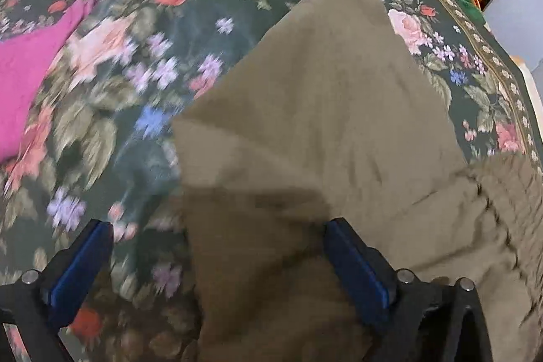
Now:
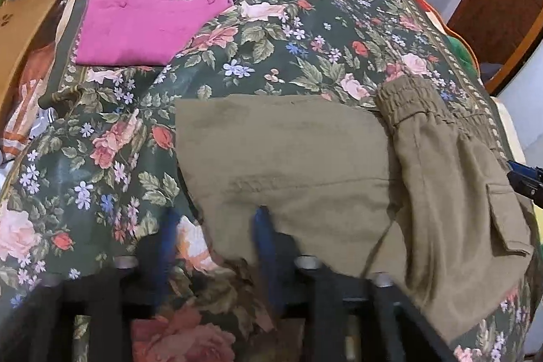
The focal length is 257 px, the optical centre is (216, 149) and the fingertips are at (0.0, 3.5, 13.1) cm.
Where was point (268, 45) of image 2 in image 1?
[107, 130]
